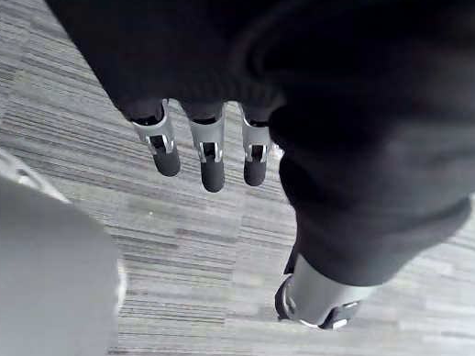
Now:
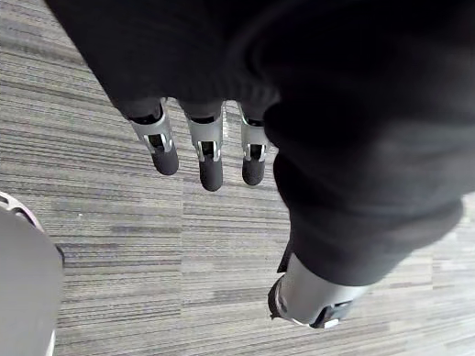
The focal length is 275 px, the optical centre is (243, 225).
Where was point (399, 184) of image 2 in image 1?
on the gripper
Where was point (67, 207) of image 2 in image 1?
[140, 205]
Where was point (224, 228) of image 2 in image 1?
[276, 245]
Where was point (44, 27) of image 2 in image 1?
hidden
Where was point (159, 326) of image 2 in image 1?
[202, 331]
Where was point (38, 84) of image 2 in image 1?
hidden
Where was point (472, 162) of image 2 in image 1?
on the gripper
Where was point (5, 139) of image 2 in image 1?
[100, 137]
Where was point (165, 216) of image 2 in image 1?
[224, 225]
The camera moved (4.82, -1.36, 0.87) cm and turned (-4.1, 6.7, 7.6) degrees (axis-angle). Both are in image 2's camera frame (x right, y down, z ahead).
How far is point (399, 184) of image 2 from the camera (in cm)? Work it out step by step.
Match in image 1: it moves with the camera, so can't triangulate
Estimated depth ≈ 5.8 cm
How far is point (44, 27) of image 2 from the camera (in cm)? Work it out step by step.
Match in image 1: hidden, so can't triangulate
Estimated depth ≈ 45.6 cm
